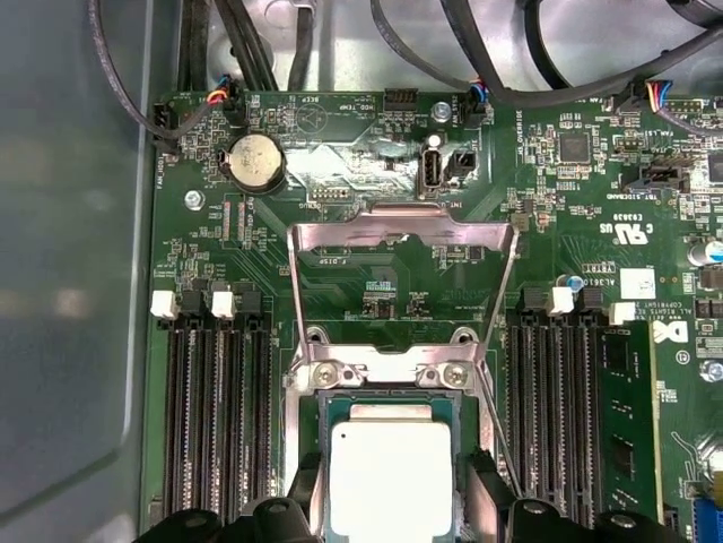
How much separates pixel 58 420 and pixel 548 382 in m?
0.16

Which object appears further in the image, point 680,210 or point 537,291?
point 680,210

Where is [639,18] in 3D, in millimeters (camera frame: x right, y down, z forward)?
(121, -112, 192)

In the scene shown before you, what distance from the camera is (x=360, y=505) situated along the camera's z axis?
0.503 feet

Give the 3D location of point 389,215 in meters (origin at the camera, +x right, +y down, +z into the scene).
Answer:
(0.007, -0.016, 0.112)

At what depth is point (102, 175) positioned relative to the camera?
143 millimetres

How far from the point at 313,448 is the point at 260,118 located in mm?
126

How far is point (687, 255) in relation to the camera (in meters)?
0.17

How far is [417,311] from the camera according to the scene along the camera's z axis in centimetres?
16.7

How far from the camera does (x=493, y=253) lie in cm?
16.9

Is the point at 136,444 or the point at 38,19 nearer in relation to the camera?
the point at 38,19

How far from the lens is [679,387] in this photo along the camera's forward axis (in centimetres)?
16.5

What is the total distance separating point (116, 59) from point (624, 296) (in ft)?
0.66

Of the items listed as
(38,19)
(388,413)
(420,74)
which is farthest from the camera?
(420,74)

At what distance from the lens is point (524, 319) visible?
6.12 inches

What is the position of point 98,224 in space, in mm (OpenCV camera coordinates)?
(-83, -17, 142)

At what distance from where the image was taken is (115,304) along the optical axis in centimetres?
15.1

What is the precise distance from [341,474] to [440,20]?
0.19 meters

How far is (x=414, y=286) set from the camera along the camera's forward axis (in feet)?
0.55

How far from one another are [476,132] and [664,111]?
6.5cm

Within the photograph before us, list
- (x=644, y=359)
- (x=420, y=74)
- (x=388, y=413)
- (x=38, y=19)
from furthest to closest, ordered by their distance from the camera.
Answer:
1. (x=420, y=74)
2. (x=388, y=413)
3. (x=644, y=359)
4. (x=38, y=19)

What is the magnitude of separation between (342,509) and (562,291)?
0.10 metres

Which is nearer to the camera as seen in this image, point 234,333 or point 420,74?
point 234,333
